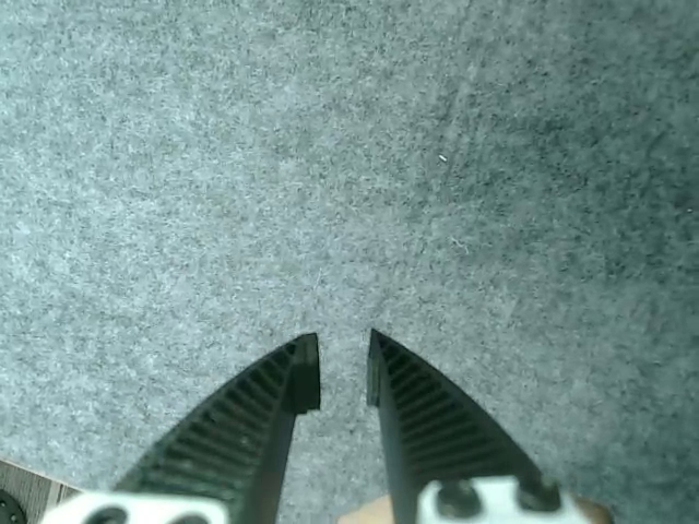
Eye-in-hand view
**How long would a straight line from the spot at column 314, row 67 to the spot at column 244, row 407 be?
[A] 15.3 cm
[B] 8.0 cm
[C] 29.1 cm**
A

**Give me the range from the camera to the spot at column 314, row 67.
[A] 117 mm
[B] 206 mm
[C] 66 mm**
B

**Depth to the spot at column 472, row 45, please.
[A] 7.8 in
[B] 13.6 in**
A

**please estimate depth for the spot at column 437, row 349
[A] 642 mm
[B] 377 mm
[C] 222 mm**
C

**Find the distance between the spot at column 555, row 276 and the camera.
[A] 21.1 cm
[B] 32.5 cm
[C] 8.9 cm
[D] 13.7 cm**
A

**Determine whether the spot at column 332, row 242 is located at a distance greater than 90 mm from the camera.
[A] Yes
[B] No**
A

